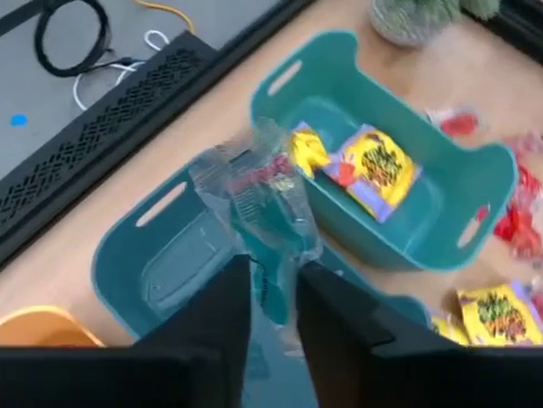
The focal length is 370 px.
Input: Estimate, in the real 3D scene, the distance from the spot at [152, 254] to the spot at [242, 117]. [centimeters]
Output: 16.4 cm.
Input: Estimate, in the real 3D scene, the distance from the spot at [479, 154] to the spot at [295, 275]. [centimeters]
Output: 28.9 cm.
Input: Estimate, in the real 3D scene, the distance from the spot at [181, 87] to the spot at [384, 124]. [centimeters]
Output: 20.1 cm.
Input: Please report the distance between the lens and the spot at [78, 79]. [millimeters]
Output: 1281 mm.
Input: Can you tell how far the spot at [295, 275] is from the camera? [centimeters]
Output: 10.7 cm.
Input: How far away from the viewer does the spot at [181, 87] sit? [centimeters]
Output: 34.3 cm.
